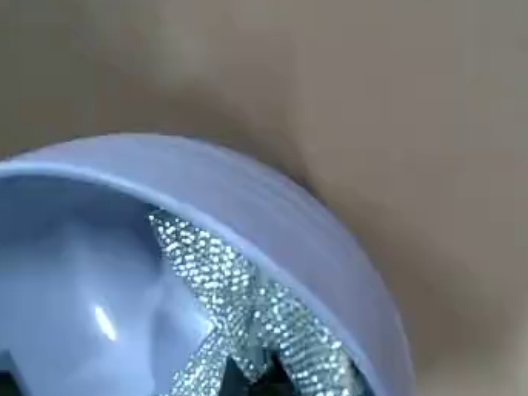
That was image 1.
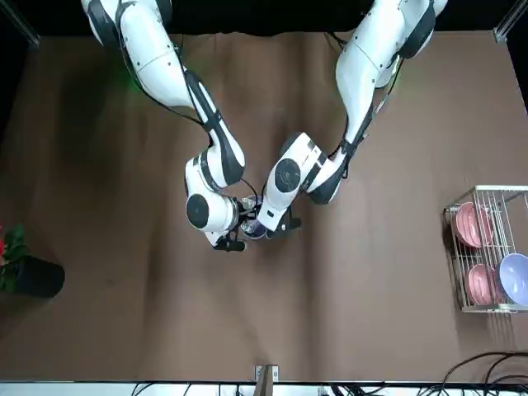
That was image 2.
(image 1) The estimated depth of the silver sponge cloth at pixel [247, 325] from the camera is 14.6cm.
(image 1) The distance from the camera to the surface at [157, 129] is 17.9cm.
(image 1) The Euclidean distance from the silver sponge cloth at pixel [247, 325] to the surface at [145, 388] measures 6.6cm.
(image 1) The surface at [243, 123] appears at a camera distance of 16.9cm.
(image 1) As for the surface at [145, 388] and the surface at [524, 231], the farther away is the surface at [145, 388].
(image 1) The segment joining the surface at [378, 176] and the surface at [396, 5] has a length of 4.6cm.
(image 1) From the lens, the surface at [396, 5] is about 13.9cm away.
